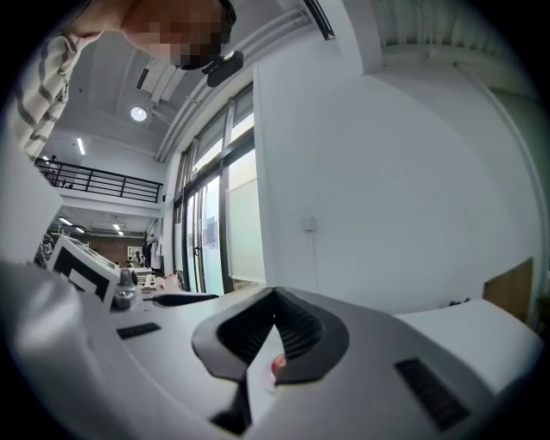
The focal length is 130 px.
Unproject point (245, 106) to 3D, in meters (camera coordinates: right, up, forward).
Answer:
(-0.600, 2.241, 2.011)

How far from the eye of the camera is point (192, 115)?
2.567m

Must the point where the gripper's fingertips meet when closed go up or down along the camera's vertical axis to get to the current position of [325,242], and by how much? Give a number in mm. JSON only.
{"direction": "down", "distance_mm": 71}

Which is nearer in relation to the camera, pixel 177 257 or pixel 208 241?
pixel 208 241

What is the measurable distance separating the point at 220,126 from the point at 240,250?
2.700 metres

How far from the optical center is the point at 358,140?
0.640m

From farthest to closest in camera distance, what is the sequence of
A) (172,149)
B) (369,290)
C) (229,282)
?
(172,149)
(229,282)
(369,290)

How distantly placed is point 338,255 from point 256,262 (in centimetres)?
94.7

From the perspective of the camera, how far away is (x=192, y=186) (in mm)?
2404

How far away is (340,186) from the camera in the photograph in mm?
690

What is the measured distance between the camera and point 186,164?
10.543ft

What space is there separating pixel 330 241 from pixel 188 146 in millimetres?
4730

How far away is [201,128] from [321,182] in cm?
391.9

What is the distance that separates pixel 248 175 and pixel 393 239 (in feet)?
5.250

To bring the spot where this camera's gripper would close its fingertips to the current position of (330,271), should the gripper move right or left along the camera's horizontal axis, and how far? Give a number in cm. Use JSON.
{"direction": "right", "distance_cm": 31.1}

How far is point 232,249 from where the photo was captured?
5.370 feet

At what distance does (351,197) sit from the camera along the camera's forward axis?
65.4 centimetres

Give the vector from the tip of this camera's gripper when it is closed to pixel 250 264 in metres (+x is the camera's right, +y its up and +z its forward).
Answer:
(-0.287, -0.443, 1.326)

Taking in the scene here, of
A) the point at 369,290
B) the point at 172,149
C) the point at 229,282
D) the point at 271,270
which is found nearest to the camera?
the point at 369,290

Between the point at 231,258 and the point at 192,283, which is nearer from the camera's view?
the point at 231,258

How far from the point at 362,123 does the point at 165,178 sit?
17.396 ft

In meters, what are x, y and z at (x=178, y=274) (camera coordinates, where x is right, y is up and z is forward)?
(-2.425, -1.329, 2.645)

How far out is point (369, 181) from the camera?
0.604 m

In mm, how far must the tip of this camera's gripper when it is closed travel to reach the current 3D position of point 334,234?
669

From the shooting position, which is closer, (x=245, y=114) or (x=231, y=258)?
(x=231, y=258)

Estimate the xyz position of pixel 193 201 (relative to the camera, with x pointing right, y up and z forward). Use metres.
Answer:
(-1.640, 0.389, 2.324)

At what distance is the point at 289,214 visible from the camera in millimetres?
860
